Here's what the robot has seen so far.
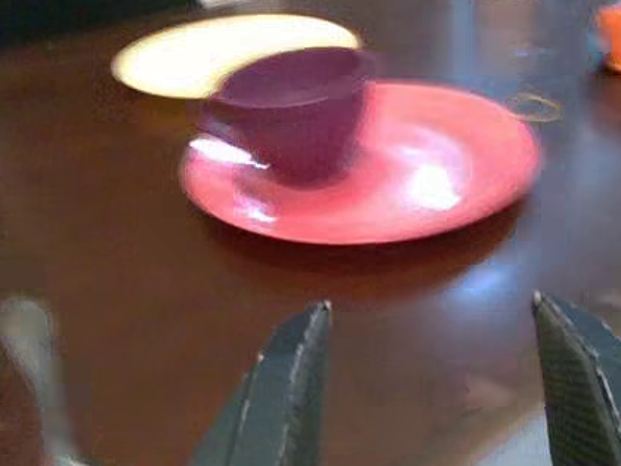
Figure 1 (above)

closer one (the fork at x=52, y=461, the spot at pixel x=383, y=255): fork at x=52, y=461
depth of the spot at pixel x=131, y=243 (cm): 35.8
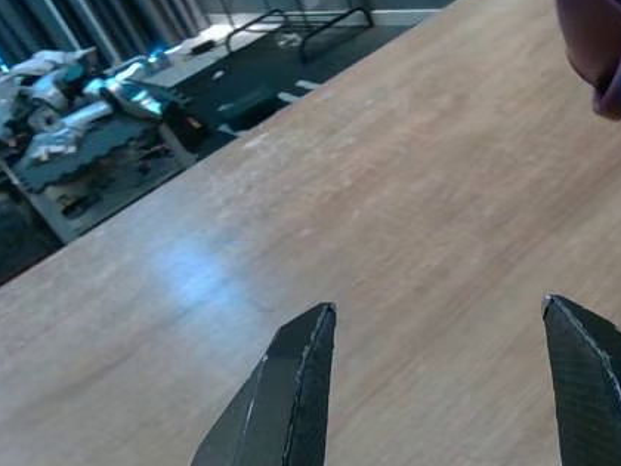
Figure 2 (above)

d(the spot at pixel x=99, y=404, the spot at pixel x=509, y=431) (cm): 25.2
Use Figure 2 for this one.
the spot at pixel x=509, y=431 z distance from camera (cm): 24.0
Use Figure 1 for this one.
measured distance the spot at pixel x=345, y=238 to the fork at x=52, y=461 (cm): 15.8
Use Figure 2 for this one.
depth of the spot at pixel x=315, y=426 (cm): 8.7
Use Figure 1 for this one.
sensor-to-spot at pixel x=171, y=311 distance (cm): 30.4
